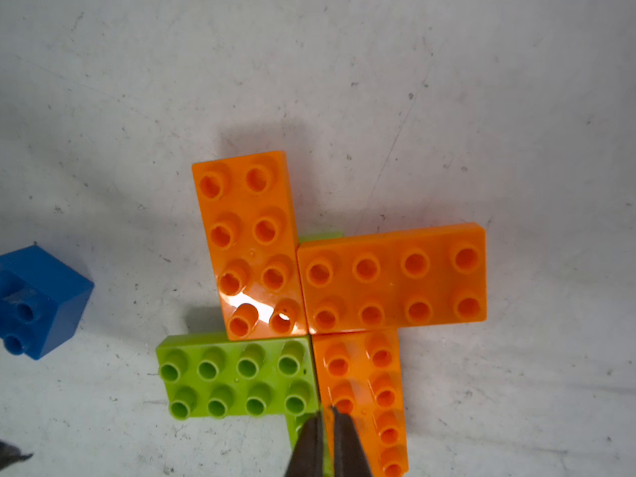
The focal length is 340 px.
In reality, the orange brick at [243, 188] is 3.2 cm wide.
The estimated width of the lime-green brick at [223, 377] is 3.1 cm.
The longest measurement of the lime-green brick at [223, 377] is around 6.0 cm.
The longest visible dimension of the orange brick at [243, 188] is 6.2 cm.
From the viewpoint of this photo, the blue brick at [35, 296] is 13.5 cm away.
